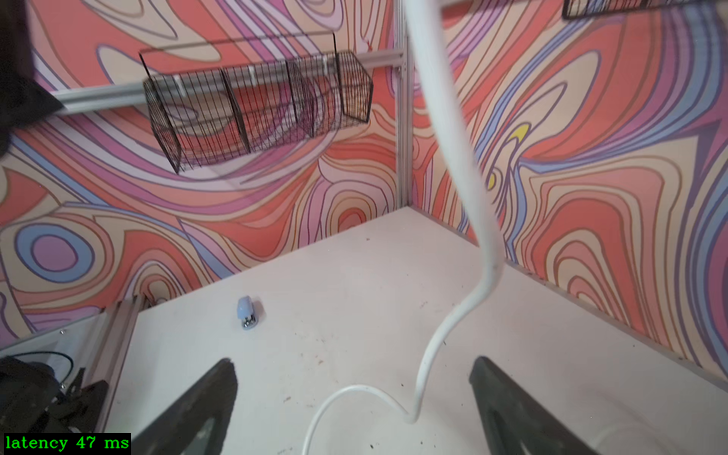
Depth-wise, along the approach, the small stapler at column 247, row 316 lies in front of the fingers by 273 mm.
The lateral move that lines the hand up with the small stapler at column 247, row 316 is 188 mm left.
